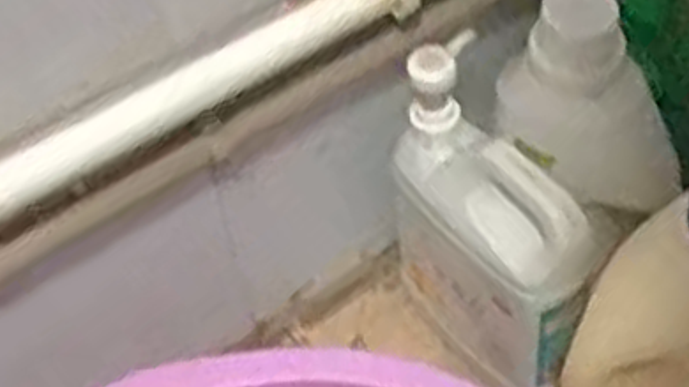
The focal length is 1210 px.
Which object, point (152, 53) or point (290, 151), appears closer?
point (152, 53)

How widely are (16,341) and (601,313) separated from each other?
0.33 meters

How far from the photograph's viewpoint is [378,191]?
2.649 feet

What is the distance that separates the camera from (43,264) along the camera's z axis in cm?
67.4

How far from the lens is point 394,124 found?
77.4 cm

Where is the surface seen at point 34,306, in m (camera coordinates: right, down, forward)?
(-0.170, 0.063, 0.701)

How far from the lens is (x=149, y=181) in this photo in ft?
2.19

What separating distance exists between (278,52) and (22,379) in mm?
252

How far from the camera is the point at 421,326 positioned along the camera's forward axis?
2.822ft

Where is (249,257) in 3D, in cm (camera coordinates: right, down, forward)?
(-5.9, 4.0, 78.4)

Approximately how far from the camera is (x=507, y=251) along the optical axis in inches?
27.35

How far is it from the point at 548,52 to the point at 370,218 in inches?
7.68

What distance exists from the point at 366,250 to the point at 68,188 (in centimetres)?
28.4

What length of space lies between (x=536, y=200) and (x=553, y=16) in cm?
10.4

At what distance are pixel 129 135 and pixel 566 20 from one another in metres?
0.24

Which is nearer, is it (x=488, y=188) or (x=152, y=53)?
(x=152, y=53)

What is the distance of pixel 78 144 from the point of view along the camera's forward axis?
609 millimetres

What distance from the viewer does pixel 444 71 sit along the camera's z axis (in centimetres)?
68.7

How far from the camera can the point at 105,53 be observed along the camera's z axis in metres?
0.62

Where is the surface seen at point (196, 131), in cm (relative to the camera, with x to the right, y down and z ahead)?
(-7.7, -3.3, 66.0)
